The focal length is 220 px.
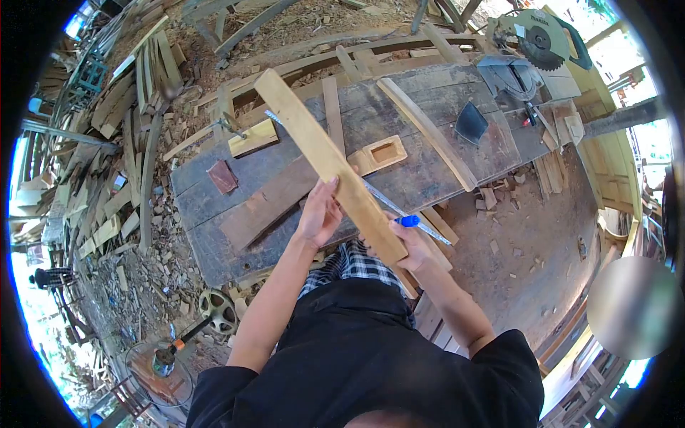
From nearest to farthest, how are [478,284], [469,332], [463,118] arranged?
1. [469,332]
2. [463,118]
3. [478,284]

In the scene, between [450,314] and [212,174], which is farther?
[212,174]

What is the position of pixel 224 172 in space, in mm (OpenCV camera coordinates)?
(-353, -122, 564)

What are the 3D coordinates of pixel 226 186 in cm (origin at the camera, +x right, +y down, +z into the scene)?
(-34.1, -8.3, 56.5)

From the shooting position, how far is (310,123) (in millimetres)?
357

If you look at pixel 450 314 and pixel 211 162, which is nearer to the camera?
pixel 450 314

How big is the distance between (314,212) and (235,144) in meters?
0.394

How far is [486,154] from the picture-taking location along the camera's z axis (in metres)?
0.579

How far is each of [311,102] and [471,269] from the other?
4.704 ft

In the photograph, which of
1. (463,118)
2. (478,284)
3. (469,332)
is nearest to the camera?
(469,332)

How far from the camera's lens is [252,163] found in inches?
22.70

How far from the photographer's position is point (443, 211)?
1.308 metres

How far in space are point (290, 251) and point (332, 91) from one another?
1.560 feet

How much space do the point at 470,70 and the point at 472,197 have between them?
3.151 ft

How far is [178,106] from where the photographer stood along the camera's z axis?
49.90 inches

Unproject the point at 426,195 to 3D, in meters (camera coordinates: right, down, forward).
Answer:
(0.228, -0.053, 0.585)

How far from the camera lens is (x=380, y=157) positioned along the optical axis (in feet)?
1.860

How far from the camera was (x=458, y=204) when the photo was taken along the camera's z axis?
1.316 metres

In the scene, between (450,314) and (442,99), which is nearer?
(450,314)

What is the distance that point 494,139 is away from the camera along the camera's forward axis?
1.885 feet

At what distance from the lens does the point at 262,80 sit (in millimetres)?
346

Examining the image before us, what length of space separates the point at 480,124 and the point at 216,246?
0.911m

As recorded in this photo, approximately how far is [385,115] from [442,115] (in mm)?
183
